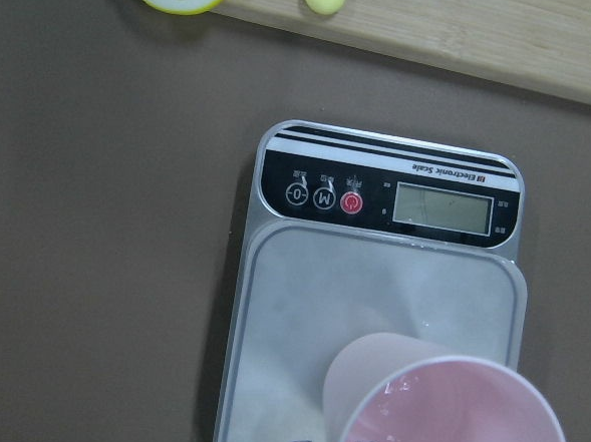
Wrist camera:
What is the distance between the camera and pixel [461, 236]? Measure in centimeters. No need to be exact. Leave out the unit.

25

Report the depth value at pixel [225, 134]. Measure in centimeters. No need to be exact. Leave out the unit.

26

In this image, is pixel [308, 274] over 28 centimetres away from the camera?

No

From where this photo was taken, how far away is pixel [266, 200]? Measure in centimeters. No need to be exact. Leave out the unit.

24

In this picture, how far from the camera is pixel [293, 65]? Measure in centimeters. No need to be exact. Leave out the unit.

26

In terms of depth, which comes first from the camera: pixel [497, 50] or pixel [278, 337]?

pixel [278, 337]

